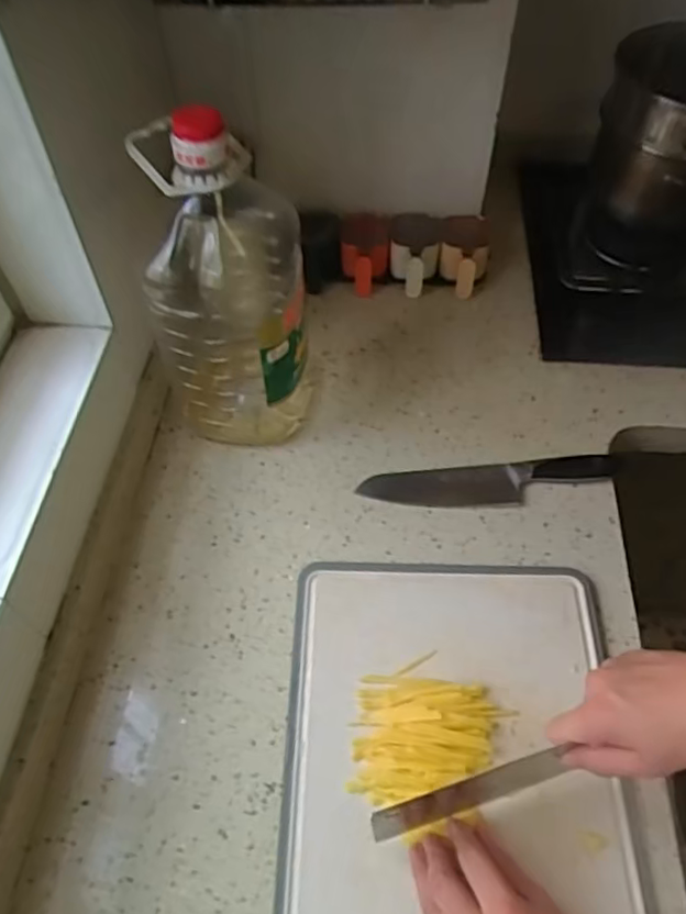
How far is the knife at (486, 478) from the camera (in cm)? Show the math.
Edges: (356, 494), (617, 469)
Physical size across the view ≈ 28.6 cm
Apparent size = √((617 - 356)² + (494 - 469)²) = 262 px
Focal length ≈ 670 px
Distance from the camera = focal length × physical size / apparent size = 670 × 28.6 / 262 = 73.1 cm
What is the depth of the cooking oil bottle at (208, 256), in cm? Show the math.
Edges: (203, 106), (247, 446)
Physical size across the view ≈ 34.6 cm
Apparent size = √((247 - 203)² + (446 - 106)²) = 343 px
Distance from the camera = focal length × physical size / apparent size = 670 × 34.6 / 343 = 67.6 cm
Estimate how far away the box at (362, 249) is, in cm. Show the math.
Edges: (364, 212), (364, 296)
Physical size across the view ≈ 11.3 cm
Apparent size = 296 - 212 = 84 px
Distance from the camera = focal length × physical size / apparent size = 670 × 11.3 / 84 = 90.1 cm
